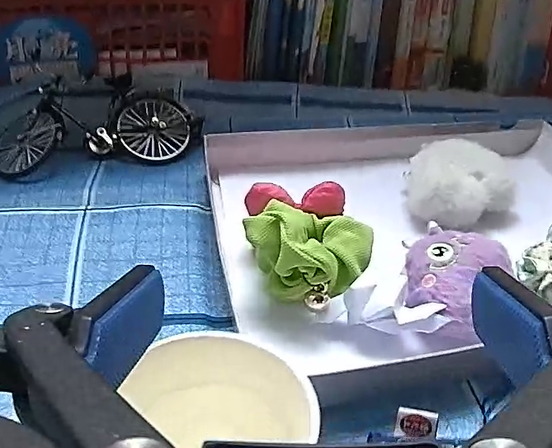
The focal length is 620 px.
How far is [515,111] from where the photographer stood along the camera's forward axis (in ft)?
1.95

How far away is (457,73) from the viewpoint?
0.65 m

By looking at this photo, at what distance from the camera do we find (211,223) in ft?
1.39

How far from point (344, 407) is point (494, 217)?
0.703 ft

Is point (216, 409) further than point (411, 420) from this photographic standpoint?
No

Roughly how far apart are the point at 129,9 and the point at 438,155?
0.29 m

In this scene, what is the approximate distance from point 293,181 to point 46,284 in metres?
0.20

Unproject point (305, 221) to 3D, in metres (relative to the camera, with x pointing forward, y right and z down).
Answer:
(0.360, 0.017, -0.001)

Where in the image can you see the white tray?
(395,171)

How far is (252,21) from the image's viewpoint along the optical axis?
0.54 metres

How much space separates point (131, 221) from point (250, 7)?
0.784 ft

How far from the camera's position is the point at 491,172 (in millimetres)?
439

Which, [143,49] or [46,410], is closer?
[46,410]

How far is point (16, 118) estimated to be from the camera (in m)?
0.50

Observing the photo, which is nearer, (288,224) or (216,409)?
(216,409)

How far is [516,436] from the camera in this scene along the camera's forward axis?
0.214 feet

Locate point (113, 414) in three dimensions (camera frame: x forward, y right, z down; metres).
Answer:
(0.072, -0.020, 0.024)

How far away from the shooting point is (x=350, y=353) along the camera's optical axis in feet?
1.12
